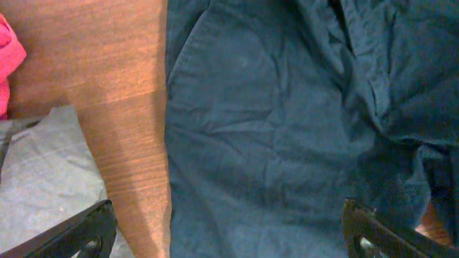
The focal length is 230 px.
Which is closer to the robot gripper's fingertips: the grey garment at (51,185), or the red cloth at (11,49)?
grey garment
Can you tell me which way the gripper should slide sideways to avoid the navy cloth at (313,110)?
left
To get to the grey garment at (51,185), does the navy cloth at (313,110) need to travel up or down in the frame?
down
